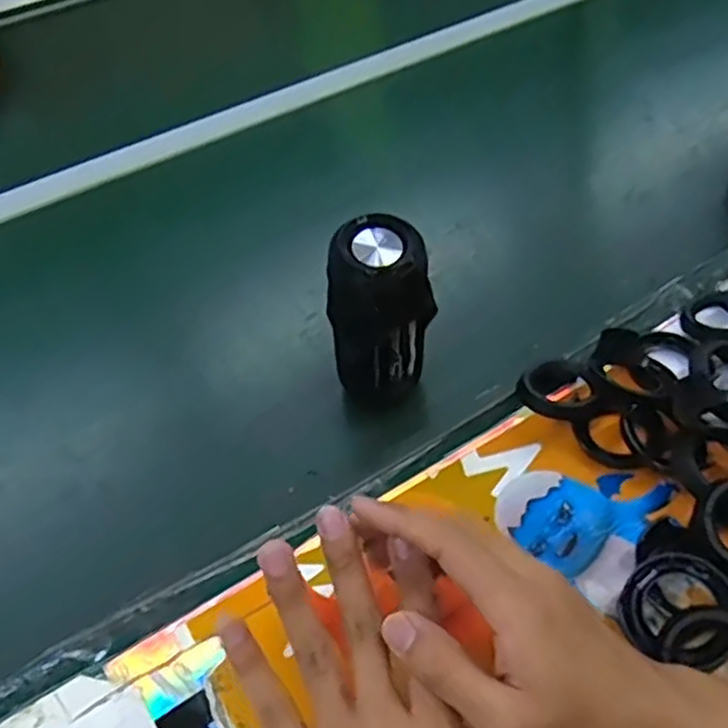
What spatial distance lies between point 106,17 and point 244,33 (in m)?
0.277

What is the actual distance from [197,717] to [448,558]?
18.5 centimetres

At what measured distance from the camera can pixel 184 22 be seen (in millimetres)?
1402

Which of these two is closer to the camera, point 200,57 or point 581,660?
point 581,660

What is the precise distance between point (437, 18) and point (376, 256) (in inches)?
46.21

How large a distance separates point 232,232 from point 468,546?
0.804m

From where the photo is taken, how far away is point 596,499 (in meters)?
0.483

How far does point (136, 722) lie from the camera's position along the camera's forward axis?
0.411 meters

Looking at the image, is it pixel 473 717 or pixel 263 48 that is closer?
pixel 473 717

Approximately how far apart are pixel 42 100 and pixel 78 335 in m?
0.553

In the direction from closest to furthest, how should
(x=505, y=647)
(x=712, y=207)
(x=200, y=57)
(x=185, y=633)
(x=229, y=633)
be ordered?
(x=505, y=647) < (x=229, y=633) < (x=185, y=633) < (x=712, y=207) < (x=200, y=57)

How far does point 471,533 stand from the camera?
0.359 meters

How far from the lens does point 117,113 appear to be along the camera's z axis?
1415 millimetres

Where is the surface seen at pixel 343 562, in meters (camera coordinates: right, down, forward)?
(-0.010, 0.100, 0.365)

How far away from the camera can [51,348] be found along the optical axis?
40.25 inches

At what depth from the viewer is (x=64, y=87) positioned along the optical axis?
1.336m

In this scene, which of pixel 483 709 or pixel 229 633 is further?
pixel 229 633

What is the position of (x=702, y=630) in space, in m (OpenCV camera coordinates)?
(0.192, 0.151, 0.411)

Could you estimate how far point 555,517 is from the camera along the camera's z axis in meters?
0.477

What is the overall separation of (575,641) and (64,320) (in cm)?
88.7

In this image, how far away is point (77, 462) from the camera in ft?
1.813

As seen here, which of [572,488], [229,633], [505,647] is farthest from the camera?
[572,488]

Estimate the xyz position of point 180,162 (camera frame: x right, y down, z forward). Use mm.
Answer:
(-254, -279, 1007)
